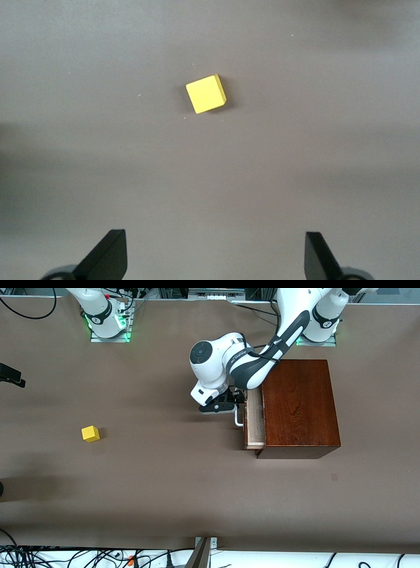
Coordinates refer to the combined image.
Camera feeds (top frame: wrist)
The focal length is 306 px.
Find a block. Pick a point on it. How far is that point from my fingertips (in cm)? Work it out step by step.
Where the fingertips would meet: pixel (218, 239), depth ≈ 16.4 cm
Block: pixel (206, 93), depth ≈ 47.7 cm
Ahead = object depth − fingertip depth = 47.7 − 16.4 = 31.3 cm
Right of the fingertips ≈ -4.0 cm
Down from the fingertips ≈ -11.5 cm
Straight-line distance = √(ahead² + right² + down²) = √(31.3² + (-4.0)² + (-11.5)²) = 33.6 cm
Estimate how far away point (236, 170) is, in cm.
55.5
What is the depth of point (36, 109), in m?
0.551
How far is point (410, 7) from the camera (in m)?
0.475
